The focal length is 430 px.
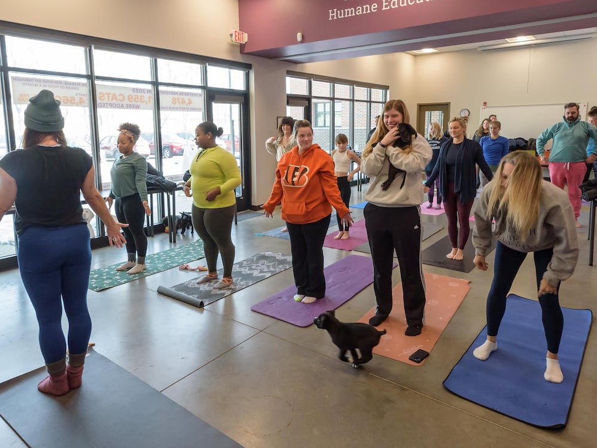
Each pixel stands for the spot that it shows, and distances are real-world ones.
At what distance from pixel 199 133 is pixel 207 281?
1465 millimetres

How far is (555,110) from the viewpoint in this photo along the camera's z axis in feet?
35.9

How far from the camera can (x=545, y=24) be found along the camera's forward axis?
5.28 m

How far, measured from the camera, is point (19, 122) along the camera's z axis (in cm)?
468

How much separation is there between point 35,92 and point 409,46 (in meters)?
5.11

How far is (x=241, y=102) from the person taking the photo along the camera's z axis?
7.53 m

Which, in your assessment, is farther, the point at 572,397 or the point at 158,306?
the point at 158,306

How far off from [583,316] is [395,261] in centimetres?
184

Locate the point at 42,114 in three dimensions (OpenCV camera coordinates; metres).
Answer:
(-1.32, -0.57, 2.16)

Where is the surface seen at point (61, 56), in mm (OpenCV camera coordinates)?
(-2845, -2015, 4981)

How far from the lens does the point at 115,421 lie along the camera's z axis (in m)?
2.26

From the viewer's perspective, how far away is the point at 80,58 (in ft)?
17.0

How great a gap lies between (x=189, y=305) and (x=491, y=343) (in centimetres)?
236

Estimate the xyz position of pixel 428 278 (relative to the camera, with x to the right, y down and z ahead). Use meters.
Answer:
(1.28, 0.52, 4.31)

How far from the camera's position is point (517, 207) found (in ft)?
7.63

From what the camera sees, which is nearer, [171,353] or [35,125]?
[35,125]

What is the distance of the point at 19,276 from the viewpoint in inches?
181

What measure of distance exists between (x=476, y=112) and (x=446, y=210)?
8430 millimetres

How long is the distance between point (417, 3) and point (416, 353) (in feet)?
14.1

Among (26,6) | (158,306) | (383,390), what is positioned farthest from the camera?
(26,6)

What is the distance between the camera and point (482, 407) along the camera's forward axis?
94.3 inches

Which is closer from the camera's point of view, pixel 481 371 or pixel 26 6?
pixel 481 371

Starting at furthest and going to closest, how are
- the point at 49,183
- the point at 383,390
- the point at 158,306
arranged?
the point at 158,306, the point at 383,390, the point at 49,183
